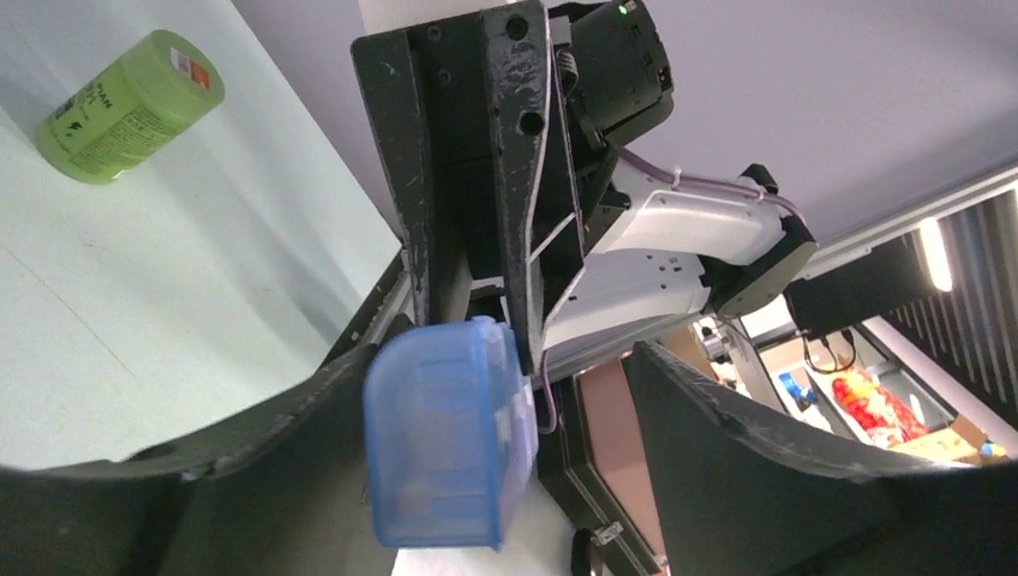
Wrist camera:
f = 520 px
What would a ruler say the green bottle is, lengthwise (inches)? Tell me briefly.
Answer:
4.6 in end to end.
